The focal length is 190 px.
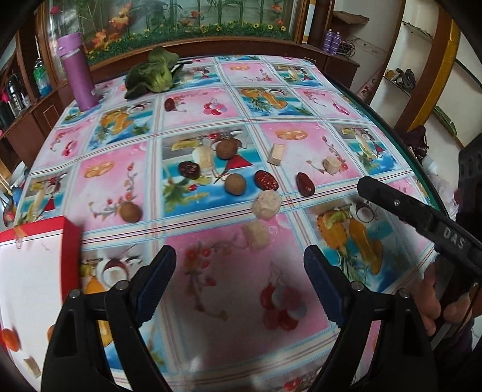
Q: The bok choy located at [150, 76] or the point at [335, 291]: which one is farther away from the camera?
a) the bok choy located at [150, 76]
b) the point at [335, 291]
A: a)
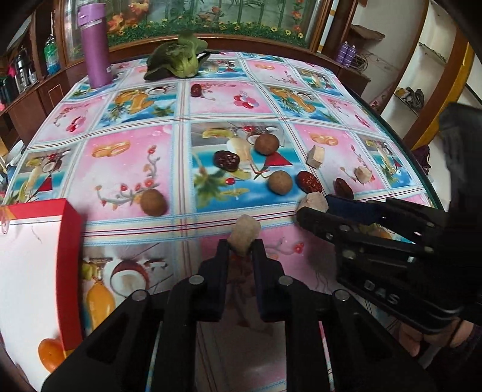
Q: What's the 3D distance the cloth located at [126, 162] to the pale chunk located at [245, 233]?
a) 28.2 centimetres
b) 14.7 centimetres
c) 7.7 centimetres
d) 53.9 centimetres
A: b)
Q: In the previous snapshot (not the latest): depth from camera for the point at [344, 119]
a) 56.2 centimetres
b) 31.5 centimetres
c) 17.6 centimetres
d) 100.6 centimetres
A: b)
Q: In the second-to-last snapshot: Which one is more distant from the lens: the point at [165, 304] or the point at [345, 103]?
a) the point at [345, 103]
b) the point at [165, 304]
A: a)
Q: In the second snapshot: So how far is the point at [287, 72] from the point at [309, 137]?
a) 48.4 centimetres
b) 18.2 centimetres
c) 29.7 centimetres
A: c)
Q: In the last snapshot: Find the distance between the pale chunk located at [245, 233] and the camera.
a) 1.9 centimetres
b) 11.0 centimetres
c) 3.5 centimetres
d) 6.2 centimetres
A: b)
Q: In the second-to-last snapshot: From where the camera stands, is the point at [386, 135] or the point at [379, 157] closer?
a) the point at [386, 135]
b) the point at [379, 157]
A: b)
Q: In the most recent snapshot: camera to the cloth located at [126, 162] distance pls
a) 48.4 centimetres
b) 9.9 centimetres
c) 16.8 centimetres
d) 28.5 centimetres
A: c)
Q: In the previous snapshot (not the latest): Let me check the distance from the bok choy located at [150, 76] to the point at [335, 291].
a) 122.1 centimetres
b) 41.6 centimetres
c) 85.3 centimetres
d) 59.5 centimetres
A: b)
